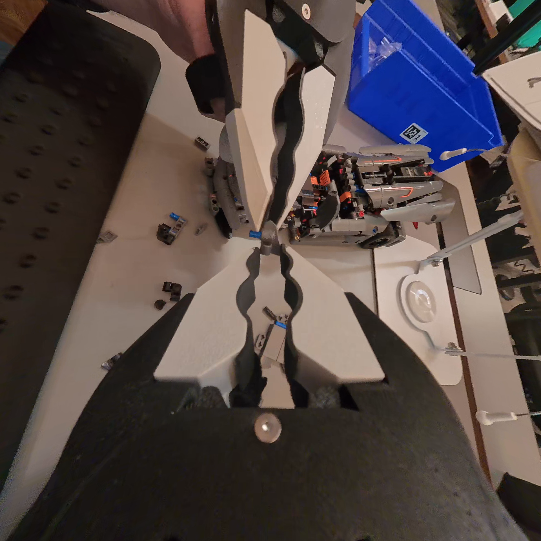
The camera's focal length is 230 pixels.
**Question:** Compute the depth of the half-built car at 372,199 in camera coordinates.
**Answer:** Roughly 0.261 m.

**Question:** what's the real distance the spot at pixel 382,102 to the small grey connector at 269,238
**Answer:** Roughly 0.411 m.

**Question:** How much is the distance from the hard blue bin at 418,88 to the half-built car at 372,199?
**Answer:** Roughly 0.255 m.

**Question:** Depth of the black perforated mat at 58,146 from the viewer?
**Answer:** Roughly 0.181 m.

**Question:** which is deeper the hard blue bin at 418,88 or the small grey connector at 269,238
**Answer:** The hard blue bin.

